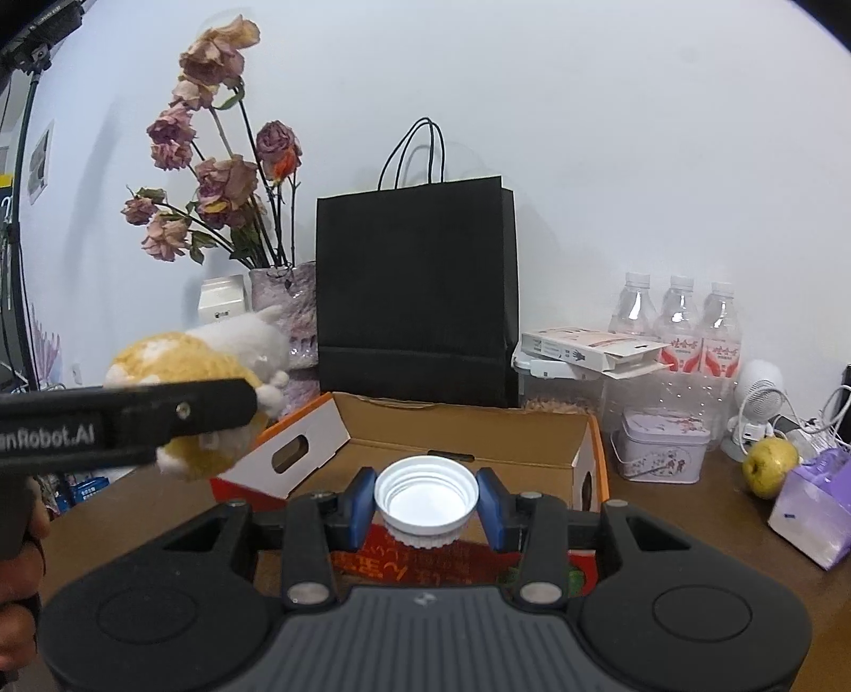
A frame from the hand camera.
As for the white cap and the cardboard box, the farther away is the cardboard box.
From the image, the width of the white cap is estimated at 3.2 centimetres.
